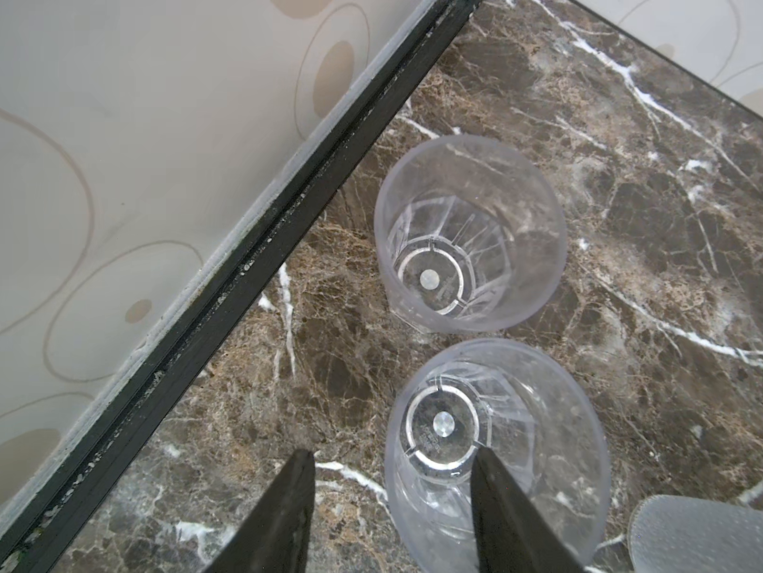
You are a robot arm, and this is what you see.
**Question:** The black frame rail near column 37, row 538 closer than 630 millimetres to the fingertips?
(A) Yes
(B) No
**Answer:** A

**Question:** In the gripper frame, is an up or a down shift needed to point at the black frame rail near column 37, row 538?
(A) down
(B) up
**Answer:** A

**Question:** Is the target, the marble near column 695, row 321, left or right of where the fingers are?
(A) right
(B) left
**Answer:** A

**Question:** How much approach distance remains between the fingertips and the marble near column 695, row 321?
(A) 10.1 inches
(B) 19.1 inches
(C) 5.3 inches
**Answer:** C

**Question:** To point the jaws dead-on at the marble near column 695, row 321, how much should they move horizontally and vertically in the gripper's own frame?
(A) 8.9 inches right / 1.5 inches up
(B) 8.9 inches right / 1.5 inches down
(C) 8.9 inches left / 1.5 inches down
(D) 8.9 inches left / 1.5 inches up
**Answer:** B

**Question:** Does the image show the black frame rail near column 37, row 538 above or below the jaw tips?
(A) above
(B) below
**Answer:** B

